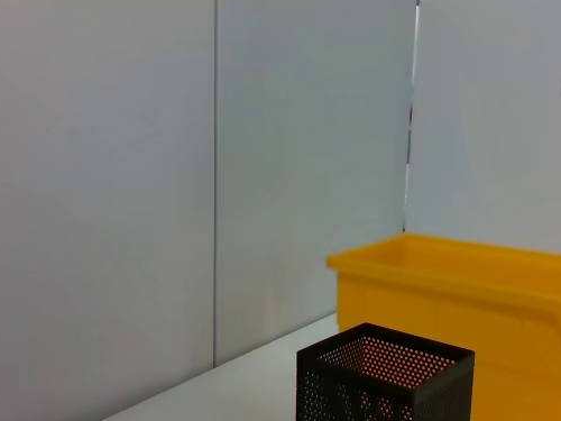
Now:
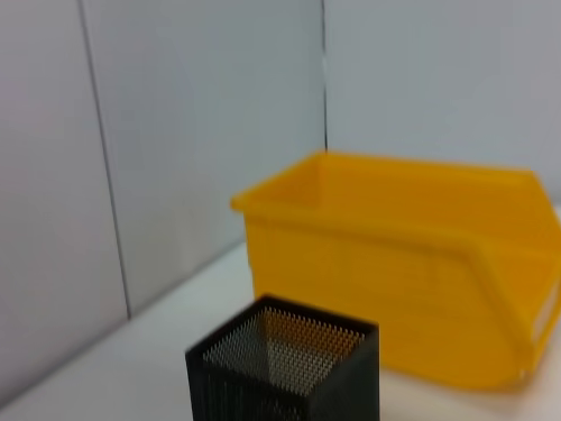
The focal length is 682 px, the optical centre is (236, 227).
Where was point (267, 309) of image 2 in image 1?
[366, 339]
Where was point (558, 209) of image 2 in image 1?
out of view
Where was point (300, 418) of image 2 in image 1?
[404, 411]
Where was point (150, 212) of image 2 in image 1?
[245, 271]
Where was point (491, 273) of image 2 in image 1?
out of view
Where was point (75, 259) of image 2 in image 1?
[179, 299]
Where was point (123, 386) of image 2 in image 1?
[211, 418]
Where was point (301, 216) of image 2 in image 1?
[394, 273]
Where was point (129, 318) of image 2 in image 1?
[214, 366]
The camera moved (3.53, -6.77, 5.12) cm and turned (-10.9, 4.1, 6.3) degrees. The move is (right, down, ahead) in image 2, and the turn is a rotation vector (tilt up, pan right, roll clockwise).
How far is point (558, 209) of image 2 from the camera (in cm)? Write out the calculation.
In image 1: out of view, so can't triangulate
Depth: about 75.3 cm
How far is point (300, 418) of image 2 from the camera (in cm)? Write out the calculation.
In image 1: (404, 411)
Lens distortion: small
With the camera's turn undone = (404, 411) rotated by (10.9, -4.1, -6.3) degrees = (360, 260)
Shift in y = 260 - 418 = -158 px
Pixels from centre = 260 - 227 = 33 px
Depth = (focal length * move down - pixels from centre * move ahead) / shift = (682 * (-6.77) - 33 * 5.12) / (-158) = (-4617.14 - 168.96) / (-158) = -4786.1 / (-158) = 30.3 cm
